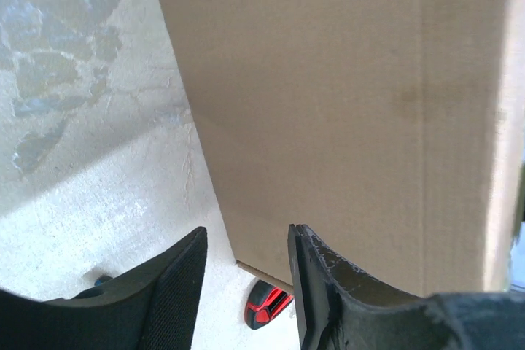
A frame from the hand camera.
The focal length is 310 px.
Measured sideways from the fingers, the position of the red-and-black tool handle is 0.9 cm right.
Only counting the approach direction, the box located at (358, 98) is forward of the fingertip plane by 3.0 cm.
The lateral correction needed for the box is to the right.
The red-and-black tool handle lies at roughly 29.2 cm from the camera.
